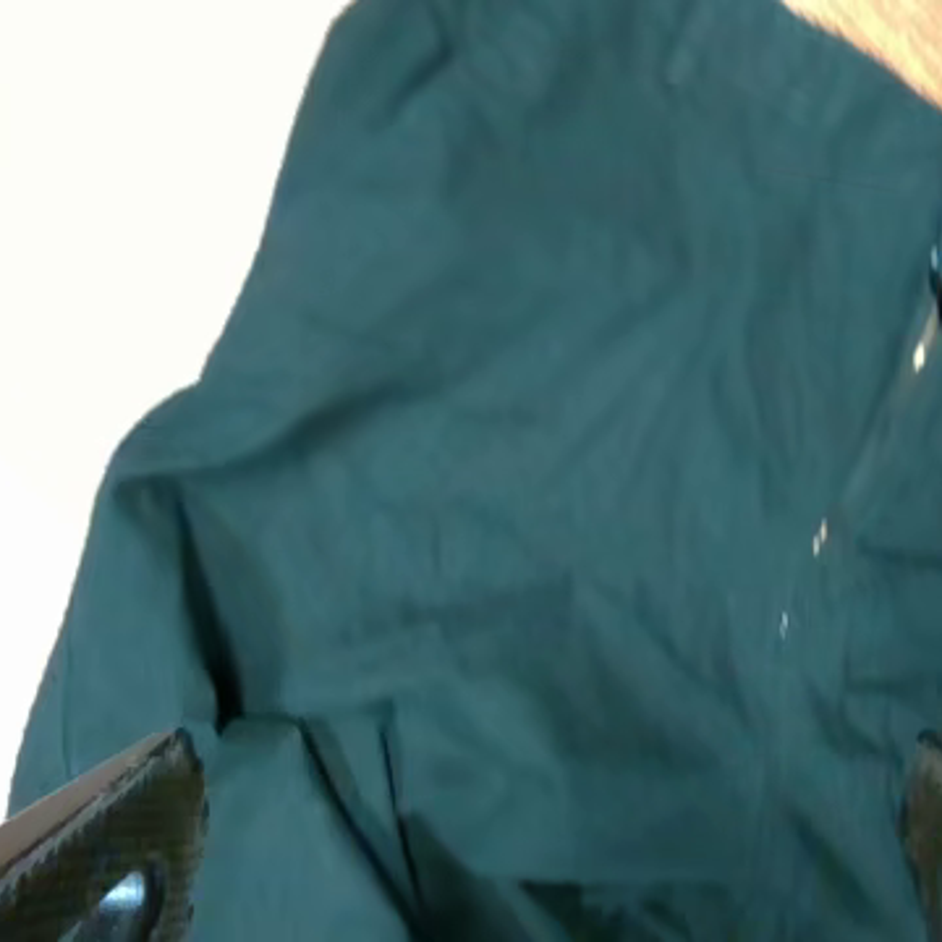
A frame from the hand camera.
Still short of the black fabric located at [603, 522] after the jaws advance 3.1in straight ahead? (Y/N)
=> Y
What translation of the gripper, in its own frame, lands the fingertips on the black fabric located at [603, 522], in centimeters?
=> Move 1.5cm right, 7.8cm down and 19.5cm forward.
